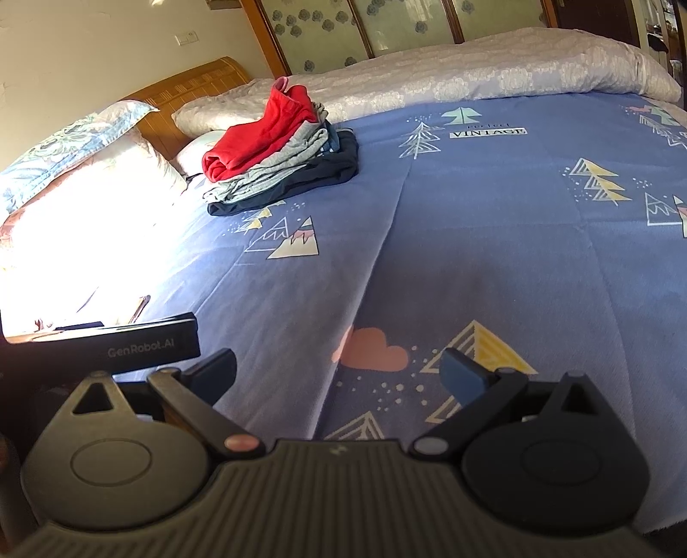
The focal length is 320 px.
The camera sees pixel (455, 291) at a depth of 300 mm.
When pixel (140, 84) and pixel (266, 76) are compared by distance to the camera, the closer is pixel (140, 84).
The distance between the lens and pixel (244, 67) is 1728 mm.
